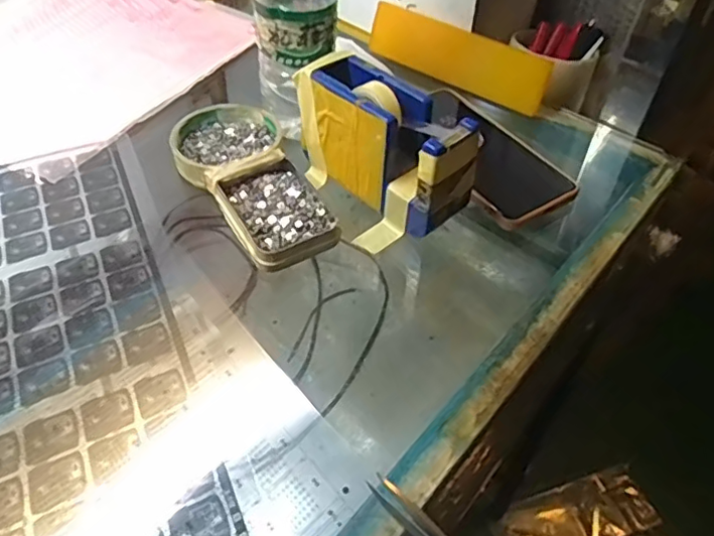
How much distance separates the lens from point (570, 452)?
1337 mm

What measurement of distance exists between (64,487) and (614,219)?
15.22 inches

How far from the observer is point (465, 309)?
582mm

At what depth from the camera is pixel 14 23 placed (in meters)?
0.563

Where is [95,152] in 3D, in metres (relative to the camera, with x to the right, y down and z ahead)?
(-0.209, -0.093, 0.463)

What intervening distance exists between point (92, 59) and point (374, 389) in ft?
1.369

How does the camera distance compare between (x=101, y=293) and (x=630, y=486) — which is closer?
(x=101, y=293)

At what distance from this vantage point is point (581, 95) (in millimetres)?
575

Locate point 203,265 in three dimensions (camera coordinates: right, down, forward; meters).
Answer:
(-0.156, -0.004, 0.601)

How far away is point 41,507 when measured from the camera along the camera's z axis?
286mm

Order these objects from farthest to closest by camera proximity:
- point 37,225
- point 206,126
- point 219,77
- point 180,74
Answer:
point 219,77, point 180,74, point 206,126, point 37,225

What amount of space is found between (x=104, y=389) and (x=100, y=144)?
231 mm

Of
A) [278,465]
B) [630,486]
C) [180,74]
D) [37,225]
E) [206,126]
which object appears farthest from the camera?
[630,486]

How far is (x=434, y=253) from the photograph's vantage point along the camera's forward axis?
2.050 ft

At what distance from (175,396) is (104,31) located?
17.51 inches

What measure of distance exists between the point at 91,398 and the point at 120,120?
0.877ft

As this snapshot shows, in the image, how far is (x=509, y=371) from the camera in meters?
0.344

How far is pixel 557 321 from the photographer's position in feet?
1.199

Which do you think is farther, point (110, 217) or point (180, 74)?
point (180, 74)

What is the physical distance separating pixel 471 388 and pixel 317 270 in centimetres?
30.2

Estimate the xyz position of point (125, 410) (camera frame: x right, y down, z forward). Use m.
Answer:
(-0.123, 0.075, 0.318)

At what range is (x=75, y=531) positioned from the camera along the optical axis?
27.9cm

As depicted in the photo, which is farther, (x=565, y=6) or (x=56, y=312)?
(x=565, y=6)
